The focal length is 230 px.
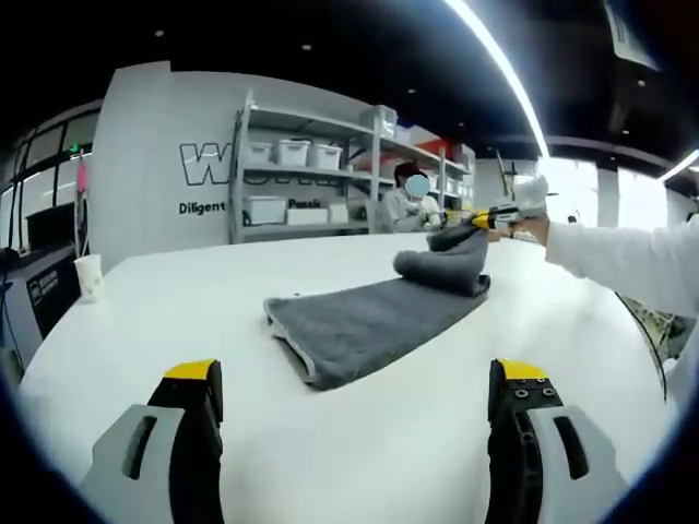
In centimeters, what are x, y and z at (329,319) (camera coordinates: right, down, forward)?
(-2.8, 6.6, 25.9)

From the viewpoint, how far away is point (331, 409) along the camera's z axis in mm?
149

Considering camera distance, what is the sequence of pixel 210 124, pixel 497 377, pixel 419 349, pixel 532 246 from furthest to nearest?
pixel 210 124
pixel 532 246
pixel 419 349
pixel 497 377

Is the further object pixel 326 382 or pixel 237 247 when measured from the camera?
pixel 237 247

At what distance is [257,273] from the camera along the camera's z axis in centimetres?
48.7

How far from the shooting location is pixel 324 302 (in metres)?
0.303

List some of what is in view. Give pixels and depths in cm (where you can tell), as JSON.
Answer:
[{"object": "shelf rack", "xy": [305, 175]}, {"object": "white table", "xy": [197, 306], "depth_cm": 29.6}, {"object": "paper cup", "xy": [86, 277]}, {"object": "grey towel", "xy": [367, 321], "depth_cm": 26.5}, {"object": "seated person", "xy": [406, 202], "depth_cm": 181.4}]

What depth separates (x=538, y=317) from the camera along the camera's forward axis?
281mm

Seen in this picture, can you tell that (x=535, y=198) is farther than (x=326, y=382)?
Yes

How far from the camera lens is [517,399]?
0.064 meters

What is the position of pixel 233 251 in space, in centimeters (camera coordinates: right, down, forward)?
(-40.9, -3.4, 71.4)

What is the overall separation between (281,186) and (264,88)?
131.0 cm

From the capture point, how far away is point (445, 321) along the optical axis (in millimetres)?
280

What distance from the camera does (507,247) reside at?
1.111 metres

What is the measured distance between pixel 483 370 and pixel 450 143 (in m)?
5.649

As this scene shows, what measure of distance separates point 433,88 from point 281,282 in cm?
361.1

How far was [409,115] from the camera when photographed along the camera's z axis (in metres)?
3.471

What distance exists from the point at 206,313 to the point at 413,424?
0.295 meters
